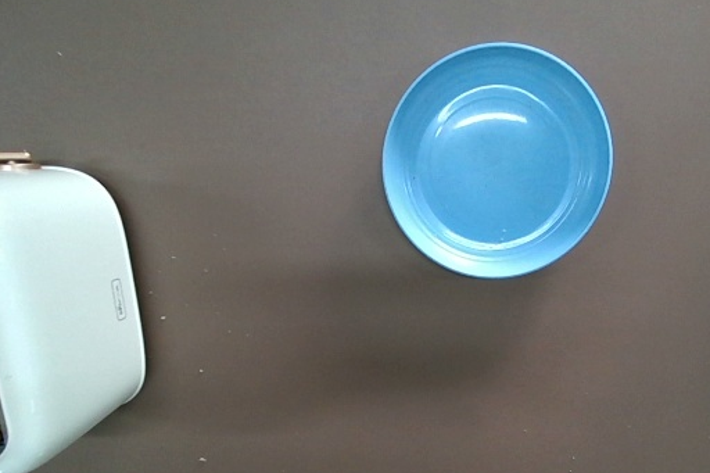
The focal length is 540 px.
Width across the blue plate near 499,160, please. Roughly 19.8 centimetres.
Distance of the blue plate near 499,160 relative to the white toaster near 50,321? Roughly 38.3 centimetres.
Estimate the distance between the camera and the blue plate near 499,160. Roughly 48.2 centimetres.
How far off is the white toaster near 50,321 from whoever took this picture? Roughly 39.2 centimetres.
